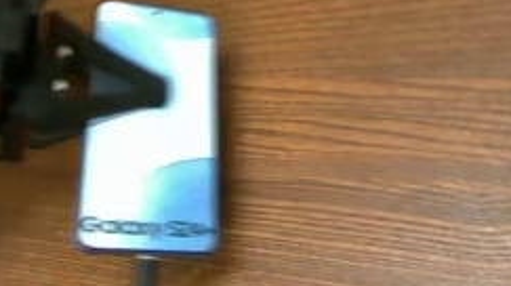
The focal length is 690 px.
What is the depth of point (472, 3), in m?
0.452
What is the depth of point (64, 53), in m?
0.375
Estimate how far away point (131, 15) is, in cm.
42.2
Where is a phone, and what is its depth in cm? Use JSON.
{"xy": [146, 211], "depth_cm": 37.0}
